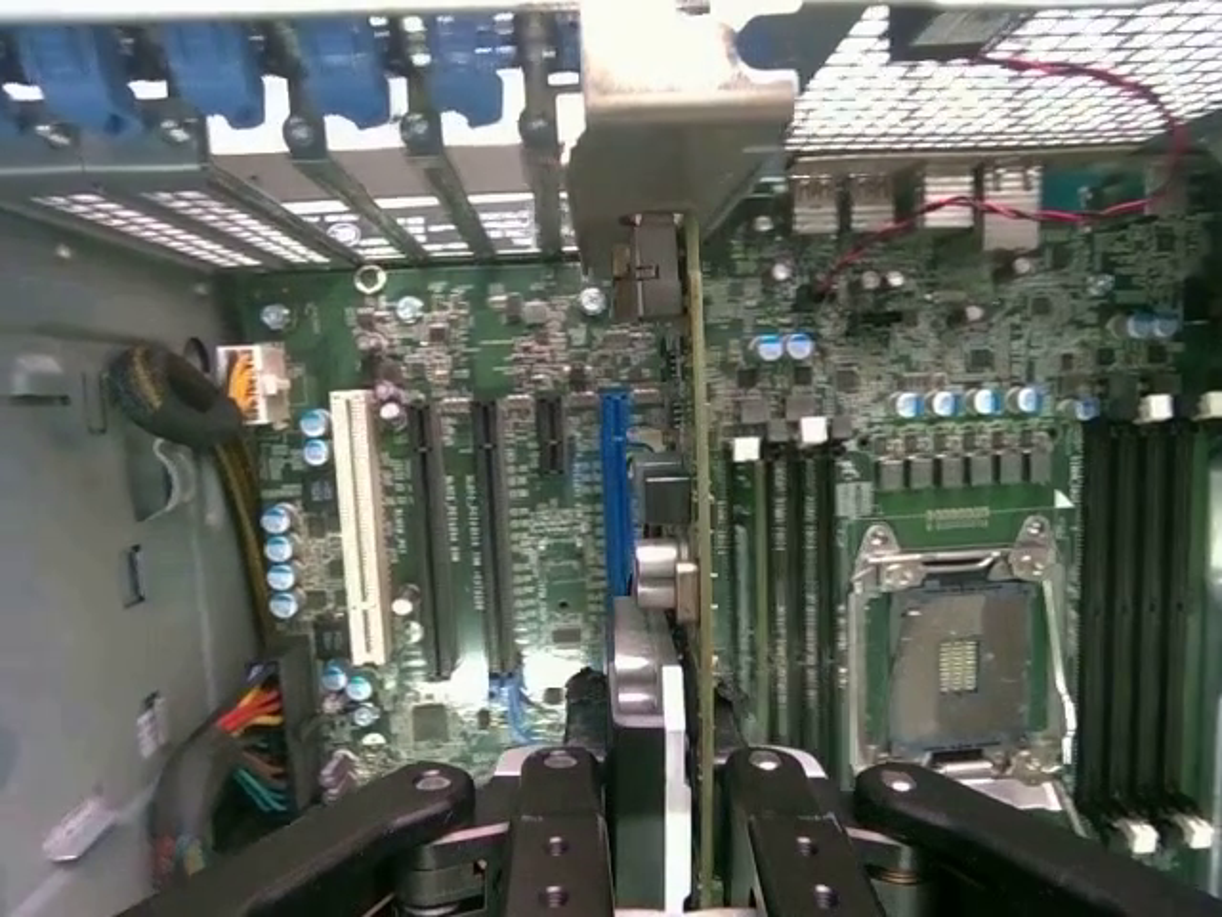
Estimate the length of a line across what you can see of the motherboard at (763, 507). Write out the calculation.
Real size: about 31.6 cm
Endpoints: (260, 477), (1198, 534)
Apparent size = sqrt((1198 - 260)^2 + (534 - 477)^2) = 940 px
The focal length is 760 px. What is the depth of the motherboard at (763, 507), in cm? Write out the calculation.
Distance from the camera = focal length * real size / apparent size = 760 * 31.6 / 940 = 25.5 cm
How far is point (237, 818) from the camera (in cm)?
21.0
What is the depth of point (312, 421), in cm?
23.4
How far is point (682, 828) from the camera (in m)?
0.111
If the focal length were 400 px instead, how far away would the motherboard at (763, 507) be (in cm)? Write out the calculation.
Distance from the camera = focal length * real size / apparent size = 400 * 31.6 / 940 = 13.4 cm
